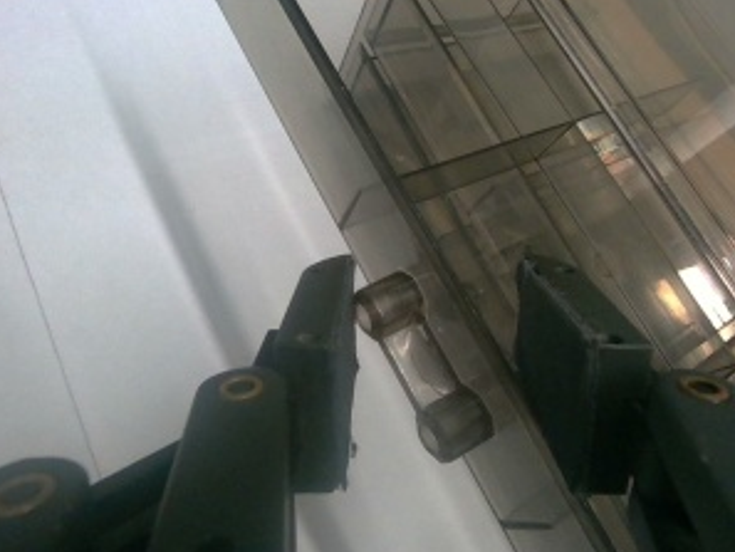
Between the surface at column 261, row 129 and the surface at column 30, row 266, the one closer to the camera is the surface at column 30, row 266.
Seen from the camera, the surface at column 617, row 399 lies at a depth of 73 mm.
Between the surface at column 30, row 266 and the surface at column 261, row 129, the distance is 94 mm.
The distance between the lens and the surface at column 132, row 28 is 214 mm.
The camera sees the surface at column 122, row 30 at a depth of 213 mm.
The surface at column 219, row 196 lies at a distance from the surface at column 132, row 28 of about 81 mm.
From the viewpoint of this photo, the surface at column 219, row 196 is 199 mm away.
Seen from the camera, the surface at column 243, row 290 lies at a depth of 188 mm.
